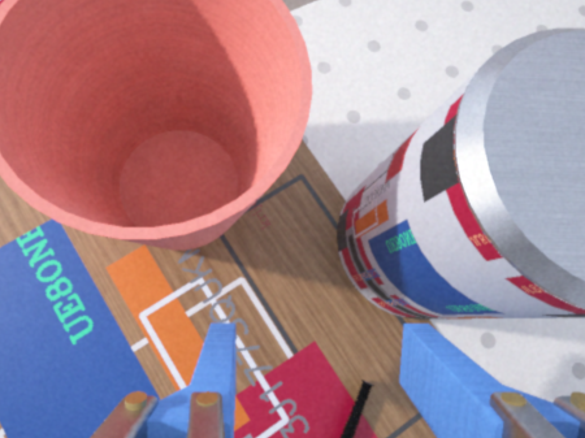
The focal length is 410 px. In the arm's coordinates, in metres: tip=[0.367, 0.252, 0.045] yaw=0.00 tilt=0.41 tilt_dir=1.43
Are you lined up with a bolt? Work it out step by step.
Bolt: pixel (349, 433)
Spot straight below the gripper: (290, 344)
Error right in the image ≈ 0.024 m
Error up in the image ≈ -0.036 m
Image right, in the arm's axes = (cos(yaw), sin(yaw)) = (cos(0.00), sin(0.00)) = (1.000, 0.000)
Image up, in the arm's axes = (-sin(yaw), cos(yaw)) = (0.000, 1.000)
Move = error right × image right + error up × image up = 0.024 × (1.000, 0.000) + (-0.036) × (0.000, 1.000) = (0.024, -0.036) m
New position = tip + move = (0.367, 0.252) + (0.024, -0.036) = (0.391, 0.216) m
Length of the move = √(0.024² + (-0.036)²) = 0.043 m
Lined up (within 0.02 m)? 0.043 ≥ 0.02, so no
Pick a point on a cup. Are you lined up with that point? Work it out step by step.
Cup: pixel (142, 90)
Spot straight below the gripper: (290, 344)
Error right in the image ≈ -0.067 m
Error up in the image ≈ 0.106 m
Image right, in the arm's axes = (cos(yaw), sin(yaw)) = (cos(0.00), sin(0.00)) = (1.000, 0.000)
Image up, in the arm's axes = (-sin(yaw), cos(yaw)) = (0.000, 1.000)
Move = error right × image right + error up × image up = -0.067 × (1.000, 0.000) + 0.106 × (0.000, 1.000) = (-0.067, 0.106) m
New position = tip + move = (0.367, 0.252) + (-0.067, 0.106) = (0.300, 0.358) m
Length of the move = √((-0.067)² + 0.106²) = 0.125 m
Lined up (within 0.02 m)? 0.125 ≥ 0.02, so no
